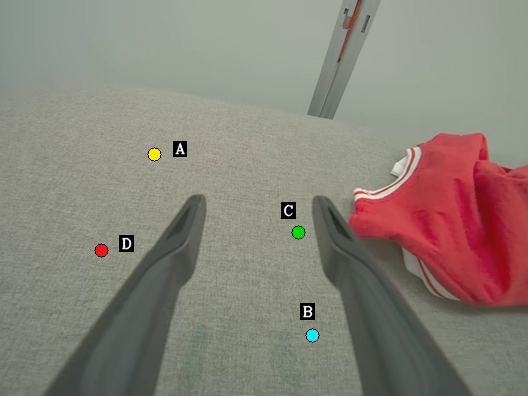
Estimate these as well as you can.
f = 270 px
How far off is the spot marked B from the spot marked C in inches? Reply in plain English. Close to 3.0 in.
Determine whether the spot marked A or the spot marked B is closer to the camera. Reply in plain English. That's the spot marked B.
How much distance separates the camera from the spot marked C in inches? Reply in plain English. The spot marked C sits about 8.5 in away.
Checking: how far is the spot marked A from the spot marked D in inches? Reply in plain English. Straight line: 4.4 in.
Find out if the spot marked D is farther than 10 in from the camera No.
